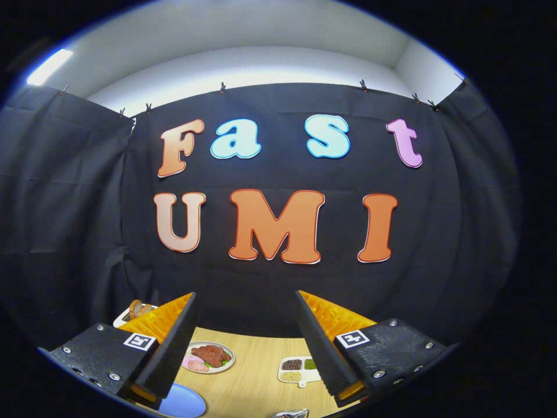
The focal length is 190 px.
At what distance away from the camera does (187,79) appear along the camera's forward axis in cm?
82.9

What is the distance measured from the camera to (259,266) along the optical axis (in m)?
0.706

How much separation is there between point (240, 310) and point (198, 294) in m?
0.212

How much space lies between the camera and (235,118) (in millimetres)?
756

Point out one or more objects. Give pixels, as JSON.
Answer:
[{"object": "blue plate", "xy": [184, 402]}, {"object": "counter", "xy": [253, 382]}]

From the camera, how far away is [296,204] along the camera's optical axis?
0.702m

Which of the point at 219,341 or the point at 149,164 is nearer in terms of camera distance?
the point at 219,341

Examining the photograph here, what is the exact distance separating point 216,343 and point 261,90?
49.46 inches

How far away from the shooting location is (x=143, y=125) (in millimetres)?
822

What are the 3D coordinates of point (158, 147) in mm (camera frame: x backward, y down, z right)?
(-799, -381, -609)

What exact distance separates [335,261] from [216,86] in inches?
45.04

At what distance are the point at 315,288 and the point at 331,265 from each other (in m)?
0.126

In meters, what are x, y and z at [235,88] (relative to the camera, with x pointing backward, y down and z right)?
(-0.770, -0.713, -0.186)

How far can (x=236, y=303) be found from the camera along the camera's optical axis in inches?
27.83

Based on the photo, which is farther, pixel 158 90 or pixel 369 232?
pixel 158 90

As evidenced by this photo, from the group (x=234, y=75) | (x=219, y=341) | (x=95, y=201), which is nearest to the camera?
(x=219, y=341)

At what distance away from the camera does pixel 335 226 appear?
68.3cm

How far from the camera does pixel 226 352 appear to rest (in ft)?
1.488
